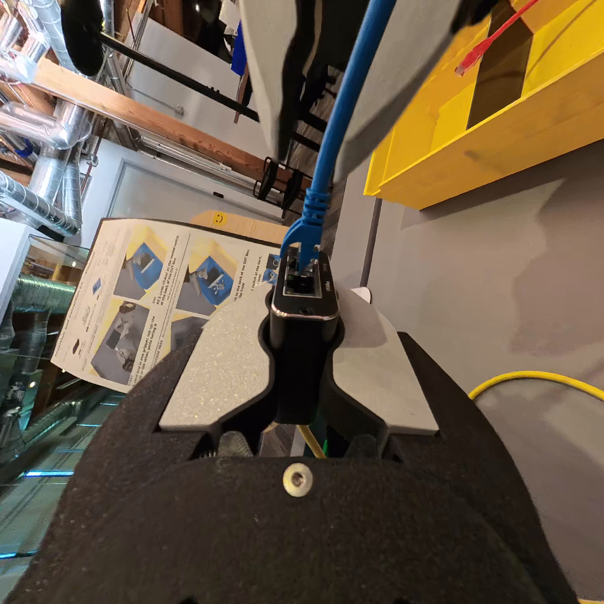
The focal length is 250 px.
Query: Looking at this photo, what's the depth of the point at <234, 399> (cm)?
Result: 7cm
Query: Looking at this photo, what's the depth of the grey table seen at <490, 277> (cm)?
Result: 29cm
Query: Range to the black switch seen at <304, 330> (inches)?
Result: 3in
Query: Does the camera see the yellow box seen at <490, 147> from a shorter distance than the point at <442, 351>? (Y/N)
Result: Y
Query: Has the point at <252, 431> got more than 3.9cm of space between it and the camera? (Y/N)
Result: Y
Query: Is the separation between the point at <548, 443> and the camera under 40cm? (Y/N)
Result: Y
